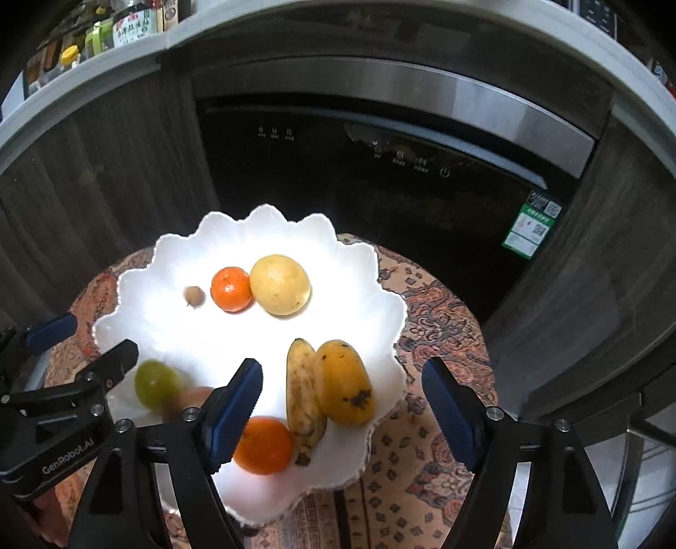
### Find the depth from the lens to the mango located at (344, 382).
Close to 0.155m.

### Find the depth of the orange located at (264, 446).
Close to 0.149m.

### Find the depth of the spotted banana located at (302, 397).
Close to 0.185m.

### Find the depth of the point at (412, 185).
Close to 0.296m.

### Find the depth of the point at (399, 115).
Close to 0.240m.

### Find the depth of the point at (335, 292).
Close to 0.250m.

